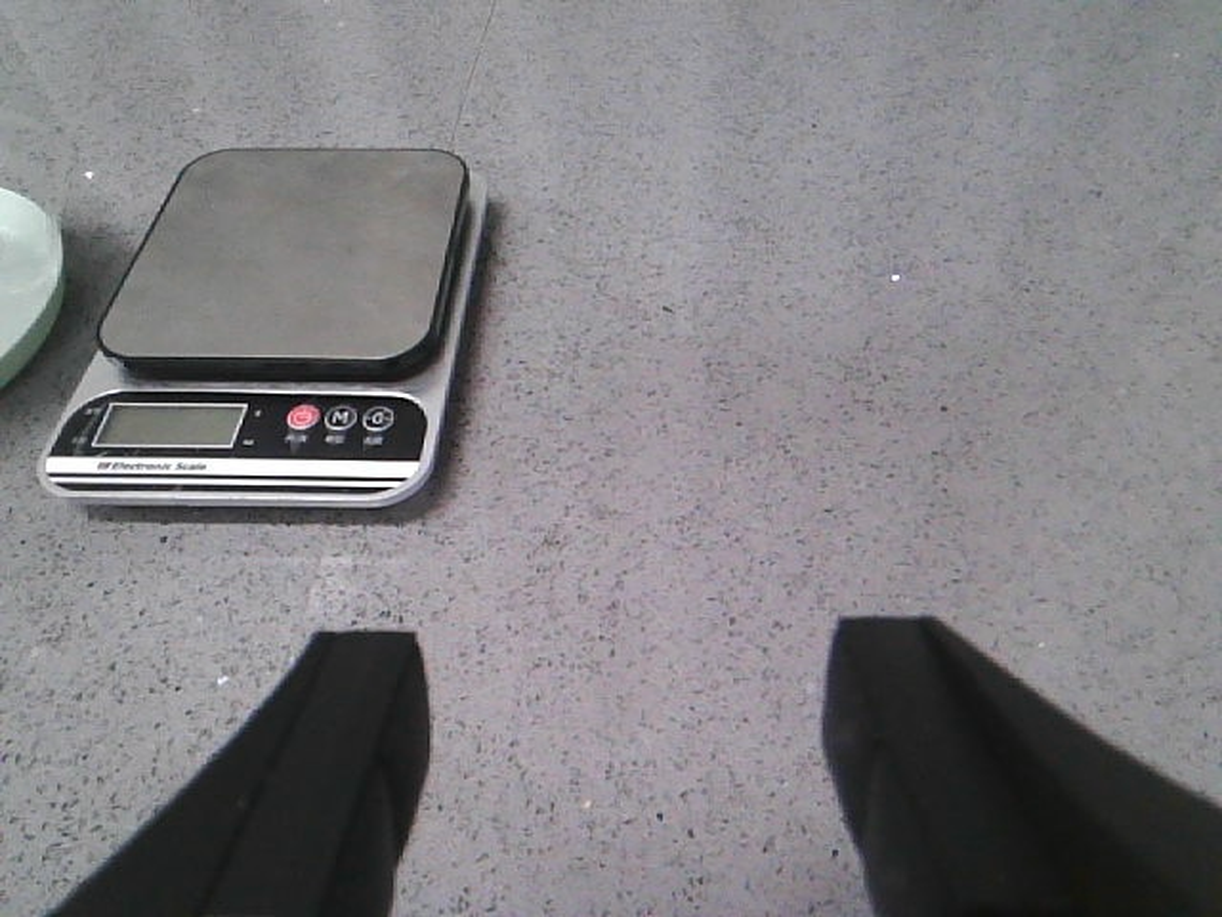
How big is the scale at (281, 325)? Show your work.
True size ≈ 14.1 cm
Opposite edges: (101, 323), (460, 331)
Size in the image = √((460 − 101)² + (331 − 323)²) = 359 px
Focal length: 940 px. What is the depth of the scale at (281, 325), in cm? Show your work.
Depth = focal length × true size / size in the image = 940 × 14.1 / 359 = 36.9 cm
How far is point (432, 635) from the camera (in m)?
0.33
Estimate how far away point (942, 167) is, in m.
0.49
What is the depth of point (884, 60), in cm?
56.7
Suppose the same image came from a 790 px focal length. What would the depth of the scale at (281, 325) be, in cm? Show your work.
Depth = focal length × true size / size in the image = 790 × 14.1 / 359 = 31.0 cm
